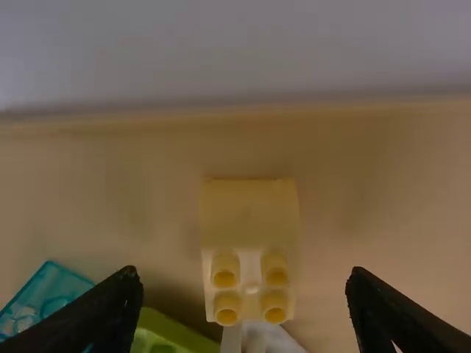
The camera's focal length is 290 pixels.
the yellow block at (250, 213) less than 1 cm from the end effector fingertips No
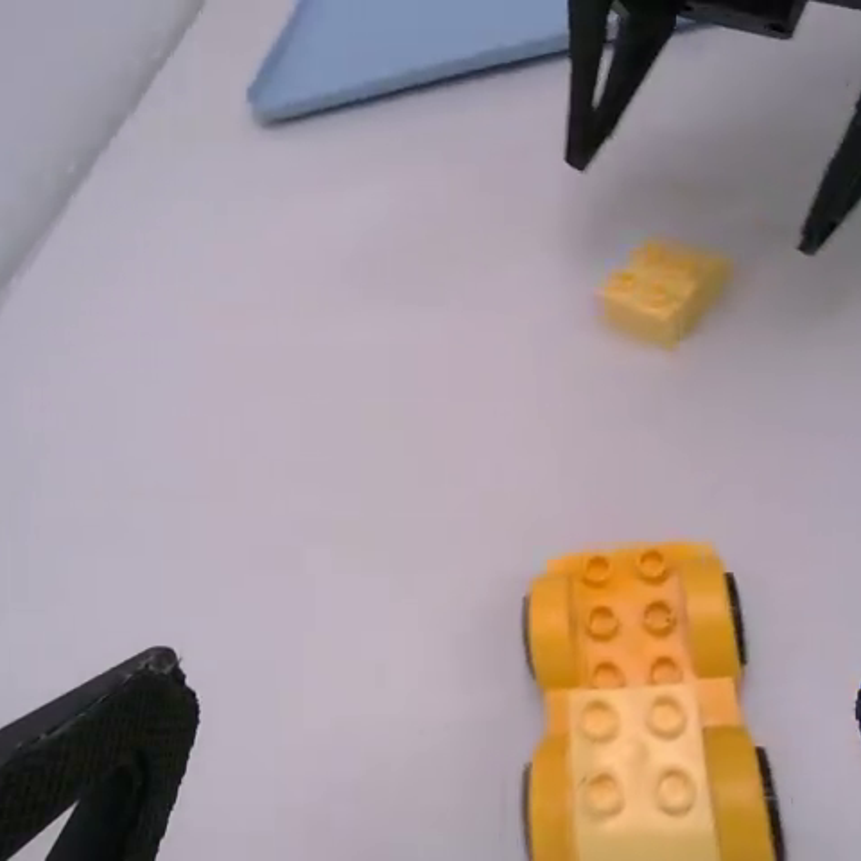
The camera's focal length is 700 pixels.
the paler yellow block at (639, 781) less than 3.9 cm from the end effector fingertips No
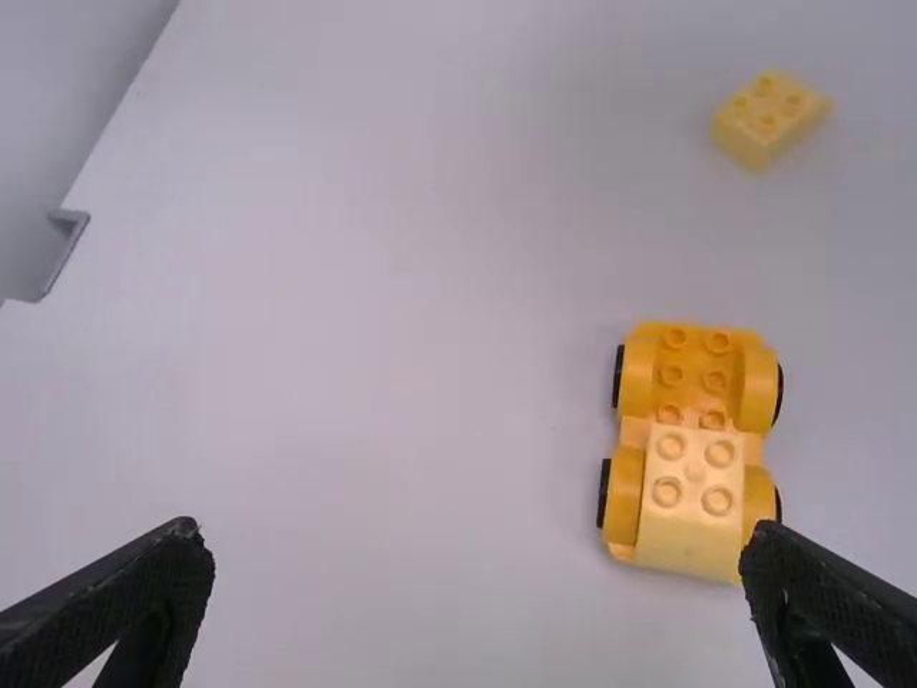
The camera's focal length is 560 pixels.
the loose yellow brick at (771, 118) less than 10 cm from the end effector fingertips No
